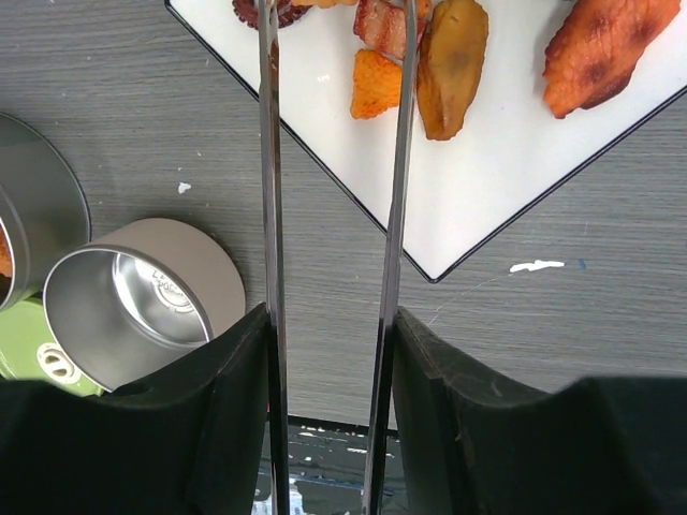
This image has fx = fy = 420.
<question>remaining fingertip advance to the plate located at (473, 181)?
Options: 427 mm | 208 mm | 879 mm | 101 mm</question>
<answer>101 mm</answer>
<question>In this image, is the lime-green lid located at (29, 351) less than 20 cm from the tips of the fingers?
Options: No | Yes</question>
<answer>No</answer>
